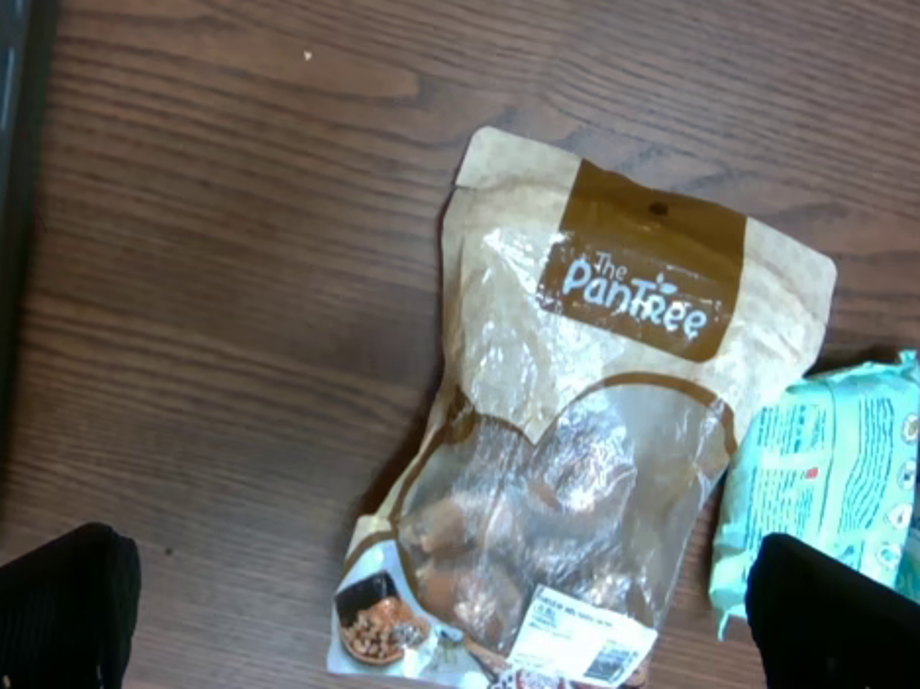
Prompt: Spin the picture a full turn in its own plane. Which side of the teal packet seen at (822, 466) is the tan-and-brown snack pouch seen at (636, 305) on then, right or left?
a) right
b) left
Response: b

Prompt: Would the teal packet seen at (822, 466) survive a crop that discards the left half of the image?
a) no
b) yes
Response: b

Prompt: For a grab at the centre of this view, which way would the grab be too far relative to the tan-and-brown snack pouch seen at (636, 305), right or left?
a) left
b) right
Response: a

